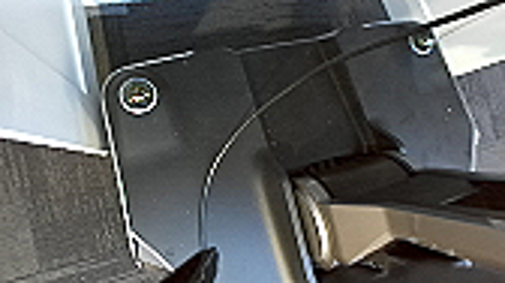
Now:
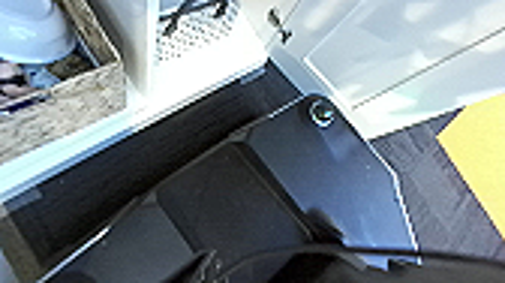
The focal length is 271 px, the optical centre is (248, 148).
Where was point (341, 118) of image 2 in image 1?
[437, 54]
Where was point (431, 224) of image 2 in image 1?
hidden
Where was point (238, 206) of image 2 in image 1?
[305, 94]
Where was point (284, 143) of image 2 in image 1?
[370, 53]
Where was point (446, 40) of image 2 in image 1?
out of view
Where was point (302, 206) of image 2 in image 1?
[368, 116]
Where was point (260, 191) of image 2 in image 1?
[329, 90]
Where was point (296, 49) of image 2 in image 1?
out of view
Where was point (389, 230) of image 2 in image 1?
hidden
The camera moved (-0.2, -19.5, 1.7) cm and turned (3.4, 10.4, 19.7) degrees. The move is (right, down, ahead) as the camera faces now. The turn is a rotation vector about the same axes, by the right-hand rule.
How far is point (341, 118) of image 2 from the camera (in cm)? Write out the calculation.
Same point in image 1: (437, 54)
Lens distortion: small
Corrected for the turn = (437, 54) rotated by (-3.4, -10.4, -19.7) degrees = (335, 35)
Shift in y = 35 - 118 = -83 px
Pixels from centre = 35 - 148 = -113 px
Depth = (focal length * move down - pixels from centre * move ahead) / shift = (271 * (-19.5) - (-113) * 1.7) / (-83) = (-5284.5 - (-192.1)) / (-83) = -5092.4 / (-83) = 61.4 cm
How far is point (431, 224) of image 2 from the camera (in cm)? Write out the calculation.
Same point in image 1: hidden, so can't triangulate
Estimated depth ≈ 103.2 cm
